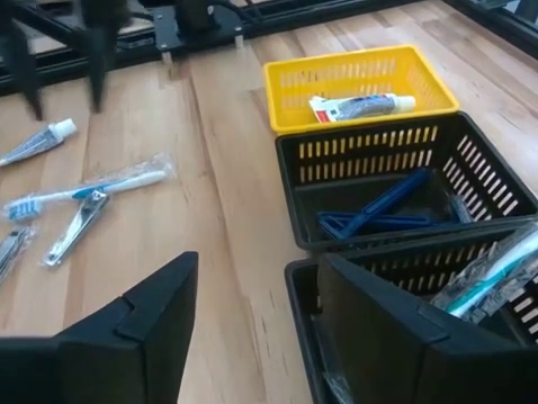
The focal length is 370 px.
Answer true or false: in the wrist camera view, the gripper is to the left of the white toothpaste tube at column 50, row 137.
false
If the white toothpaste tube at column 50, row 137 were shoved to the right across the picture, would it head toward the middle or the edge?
the middle
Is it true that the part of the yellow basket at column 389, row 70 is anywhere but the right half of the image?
no
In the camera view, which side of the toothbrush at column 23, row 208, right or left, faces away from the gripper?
left
